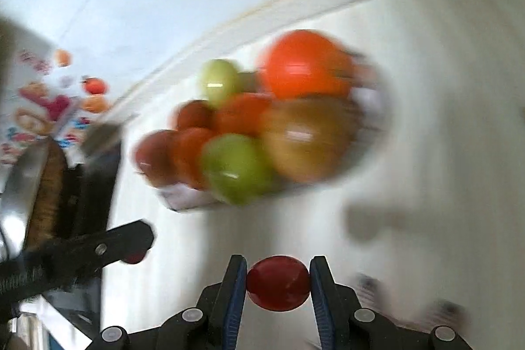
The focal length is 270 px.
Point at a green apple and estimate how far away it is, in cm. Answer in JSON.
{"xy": [236, 166], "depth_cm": 19.3}
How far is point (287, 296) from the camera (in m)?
0.11
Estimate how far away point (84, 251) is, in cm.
11.8
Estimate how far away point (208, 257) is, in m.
0.28
